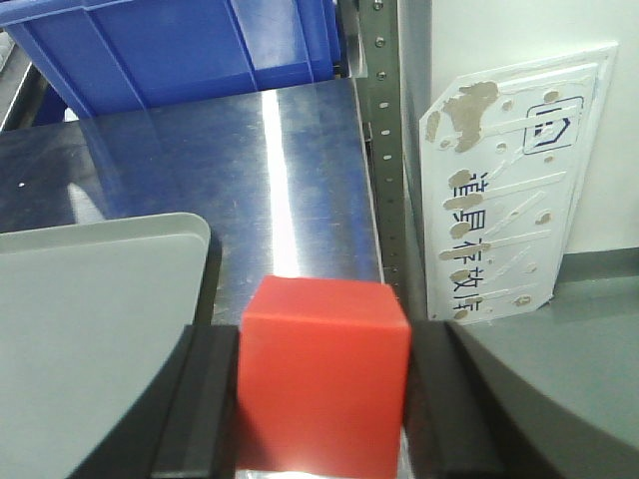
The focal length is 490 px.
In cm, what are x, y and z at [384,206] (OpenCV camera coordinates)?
(12.0, -3.2, 91.0)

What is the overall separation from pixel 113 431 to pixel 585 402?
1143mm

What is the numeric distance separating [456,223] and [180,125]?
596 mm

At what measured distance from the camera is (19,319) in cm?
37.2

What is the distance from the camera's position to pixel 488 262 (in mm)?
1033

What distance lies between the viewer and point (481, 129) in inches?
32.16

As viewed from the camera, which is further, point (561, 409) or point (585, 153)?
point (585, 153)

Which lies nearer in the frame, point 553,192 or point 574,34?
point 574,34

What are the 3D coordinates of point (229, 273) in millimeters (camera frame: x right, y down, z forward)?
(-68, 38, 373)

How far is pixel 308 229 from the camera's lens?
39.2 cm

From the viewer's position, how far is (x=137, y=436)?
75 mm

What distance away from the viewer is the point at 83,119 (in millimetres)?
579

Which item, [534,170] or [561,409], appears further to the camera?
[534,170]

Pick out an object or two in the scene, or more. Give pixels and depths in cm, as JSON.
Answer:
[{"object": "red block", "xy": [324, 384], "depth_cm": 9.7}]

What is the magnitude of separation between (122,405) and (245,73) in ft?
1.20

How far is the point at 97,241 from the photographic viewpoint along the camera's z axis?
411 millimetres

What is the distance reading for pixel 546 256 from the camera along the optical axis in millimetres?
1043

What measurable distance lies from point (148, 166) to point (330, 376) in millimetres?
434
